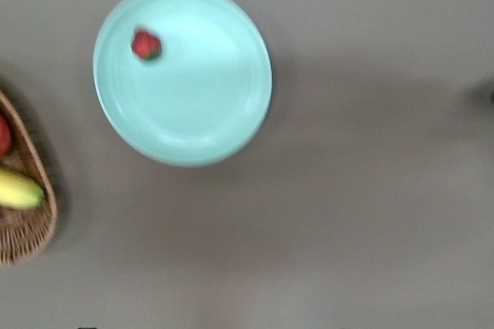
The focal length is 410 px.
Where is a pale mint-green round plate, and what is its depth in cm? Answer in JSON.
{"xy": [188, 105], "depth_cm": 48.6}
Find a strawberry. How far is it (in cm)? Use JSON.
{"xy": [145, 46], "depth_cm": 43.2}
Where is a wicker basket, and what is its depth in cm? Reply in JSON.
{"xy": [17, 234], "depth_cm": 55.3}
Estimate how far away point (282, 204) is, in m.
0.55
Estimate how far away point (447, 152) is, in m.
0.52
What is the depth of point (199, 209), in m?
0.56
